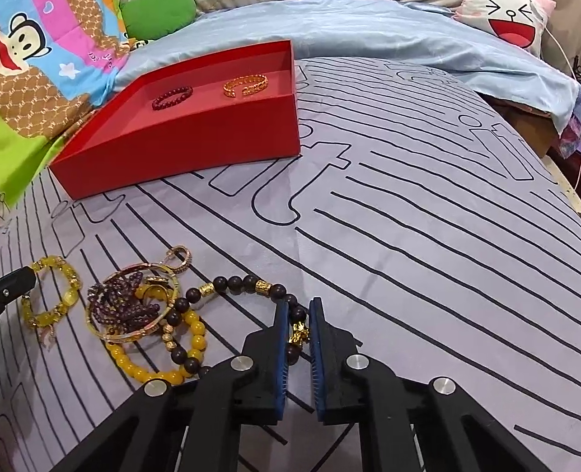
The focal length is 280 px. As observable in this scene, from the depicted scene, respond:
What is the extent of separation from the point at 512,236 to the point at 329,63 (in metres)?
0.352

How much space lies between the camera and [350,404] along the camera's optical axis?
2.42 inches

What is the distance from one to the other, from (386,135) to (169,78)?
33.6 cm

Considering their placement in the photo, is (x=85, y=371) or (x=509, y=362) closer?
(x=509, y=362)

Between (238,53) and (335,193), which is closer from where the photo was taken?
(335,193)

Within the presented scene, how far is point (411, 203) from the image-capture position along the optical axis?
164mm

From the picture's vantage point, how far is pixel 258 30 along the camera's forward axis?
1.614 ft

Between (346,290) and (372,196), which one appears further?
(372,196)

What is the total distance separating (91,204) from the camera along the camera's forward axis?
216 mm

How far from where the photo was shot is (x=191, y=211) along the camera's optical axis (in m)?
0.186

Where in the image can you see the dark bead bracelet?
(248,285)

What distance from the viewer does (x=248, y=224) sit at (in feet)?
0.563

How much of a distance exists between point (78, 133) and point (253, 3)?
1.147m

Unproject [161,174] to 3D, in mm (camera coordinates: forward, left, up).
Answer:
(212, 107, 51)

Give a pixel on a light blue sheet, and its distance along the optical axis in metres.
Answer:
[366,36], 0.417 metres

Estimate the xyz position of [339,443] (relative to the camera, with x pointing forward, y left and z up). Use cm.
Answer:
(9.0, -1.9, -8.4)

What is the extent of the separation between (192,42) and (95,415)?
2.307 ft

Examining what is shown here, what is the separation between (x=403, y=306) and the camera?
12.4 cm

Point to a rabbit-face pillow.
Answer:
(510, 13)

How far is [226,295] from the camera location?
14.2 cm
